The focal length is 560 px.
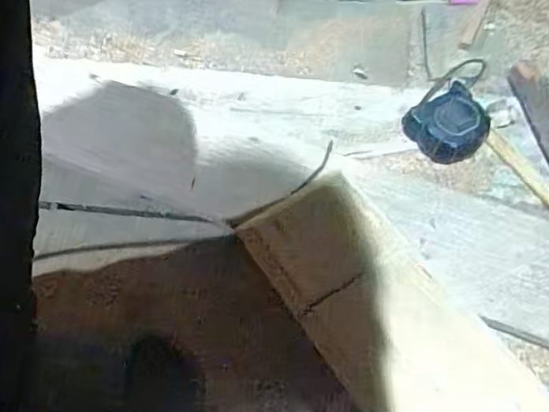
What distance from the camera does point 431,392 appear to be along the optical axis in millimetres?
371

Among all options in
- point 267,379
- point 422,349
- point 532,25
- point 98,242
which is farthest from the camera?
point 532,25

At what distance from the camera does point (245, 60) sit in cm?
63.9

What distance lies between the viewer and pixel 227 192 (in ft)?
1.752

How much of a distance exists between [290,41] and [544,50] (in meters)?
0.277

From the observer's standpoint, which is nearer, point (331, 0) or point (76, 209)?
point (76, 209)

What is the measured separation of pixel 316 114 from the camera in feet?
1.942

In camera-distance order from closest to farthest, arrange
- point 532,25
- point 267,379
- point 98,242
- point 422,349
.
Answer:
point 422,349
point 267,379
point 98,242
point 532,25

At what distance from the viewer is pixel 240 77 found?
0.626 metres

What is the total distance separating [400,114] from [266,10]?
0.217 m

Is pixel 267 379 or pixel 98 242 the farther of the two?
pixel 98 242

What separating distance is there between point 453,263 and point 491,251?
3.5 cm

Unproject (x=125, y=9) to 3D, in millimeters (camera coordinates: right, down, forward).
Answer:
(-180, -238, 683)

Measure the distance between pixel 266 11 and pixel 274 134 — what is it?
0.650ft

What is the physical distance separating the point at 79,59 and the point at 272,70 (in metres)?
0.221

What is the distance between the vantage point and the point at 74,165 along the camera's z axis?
1.849 feet

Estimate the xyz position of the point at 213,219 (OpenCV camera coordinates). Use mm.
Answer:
(-58, 12, 533)

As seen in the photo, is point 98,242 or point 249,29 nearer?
point 98,242

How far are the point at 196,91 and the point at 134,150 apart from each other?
9.7 centimetres

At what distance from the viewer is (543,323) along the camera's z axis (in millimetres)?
457

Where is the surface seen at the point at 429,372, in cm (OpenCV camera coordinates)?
(10.4, 11.2, 37.8)

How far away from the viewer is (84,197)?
21.80 inches

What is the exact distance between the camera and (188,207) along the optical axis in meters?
0.541
